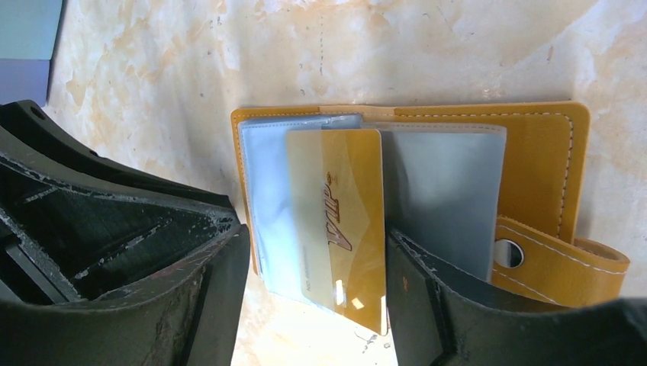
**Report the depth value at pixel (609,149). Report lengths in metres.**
0.100 metres from the camera.

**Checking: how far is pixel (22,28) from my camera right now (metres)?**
0.263 metres.

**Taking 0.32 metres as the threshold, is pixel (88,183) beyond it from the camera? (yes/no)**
No

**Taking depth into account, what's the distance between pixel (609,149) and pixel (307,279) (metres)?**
Just about 0.126 metres.

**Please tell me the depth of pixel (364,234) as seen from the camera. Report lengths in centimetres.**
It's roughly 12.9 centimetres from the lens.

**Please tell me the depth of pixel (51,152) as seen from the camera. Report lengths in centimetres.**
Around 16.6 centimetres.

